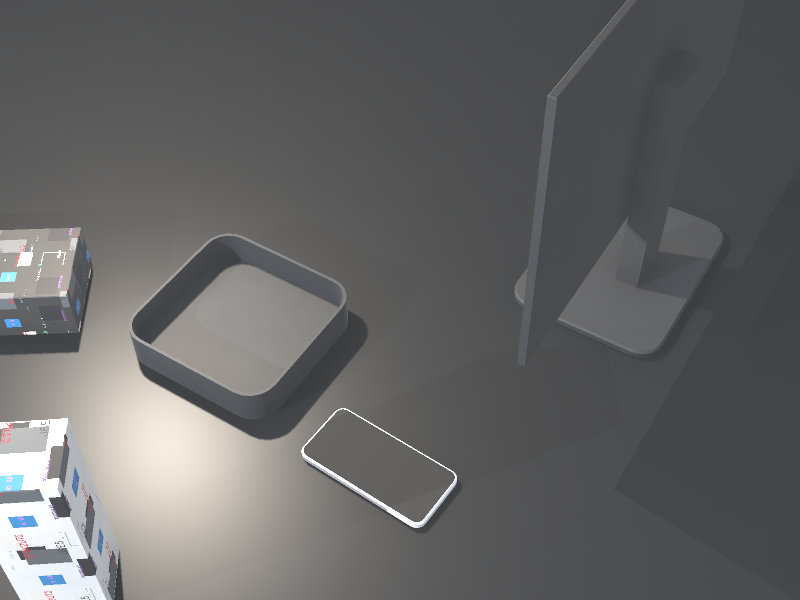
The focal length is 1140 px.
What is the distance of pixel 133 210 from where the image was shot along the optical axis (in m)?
1.33

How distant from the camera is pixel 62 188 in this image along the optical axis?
1.36m

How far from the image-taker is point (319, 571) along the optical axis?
1026 mm

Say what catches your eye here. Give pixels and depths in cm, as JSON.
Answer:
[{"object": "tray", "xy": [240, 325], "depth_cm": 121.2}]

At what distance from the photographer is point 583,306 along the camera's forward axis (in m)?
1.22

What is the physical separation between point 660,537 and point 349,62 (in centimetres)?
77.1

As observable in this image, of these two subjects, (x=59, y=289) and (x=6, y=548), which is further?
(x=59, y=289)

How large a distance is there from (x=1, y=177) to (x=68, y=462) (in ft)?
1.98

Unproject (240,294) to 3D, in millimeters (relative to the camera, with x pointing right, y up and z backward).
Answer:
(-173, 6, -1240)

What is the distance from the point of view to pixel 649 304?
121.7 centimetres

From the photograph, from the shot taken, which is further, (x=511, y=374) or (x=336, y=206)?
(x=336, y=206)

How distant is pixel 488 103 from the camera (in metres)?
1.45

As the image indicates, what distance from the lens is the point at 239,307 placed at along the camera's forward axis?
1.23 metres

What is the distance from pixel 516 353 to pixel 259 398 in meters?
0.27

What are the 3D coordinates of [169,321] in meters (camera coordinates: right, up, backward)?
(-0.246, -0.023, -1.216)

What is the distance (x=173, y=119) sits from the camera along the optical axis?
1439 mm

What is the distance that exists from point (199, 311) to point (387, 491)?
1.002ft

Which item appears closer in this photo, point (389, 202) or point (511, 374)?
point (511, 374)
